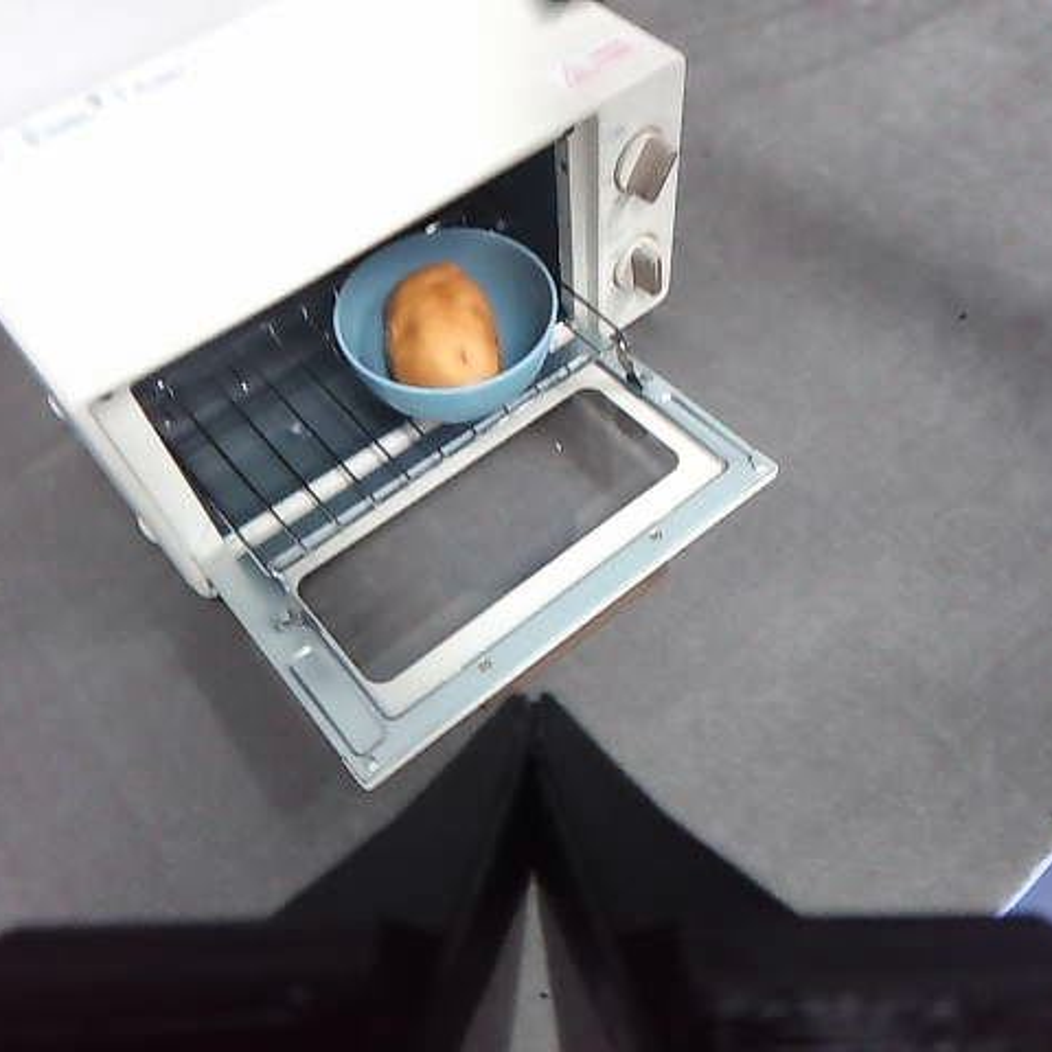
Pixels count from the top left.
the orange-brown potato depth estimate: 21.8 inches
the orange-brown potato width (real): 2.5 inches
sensor-to-door distance: 23.3 inches
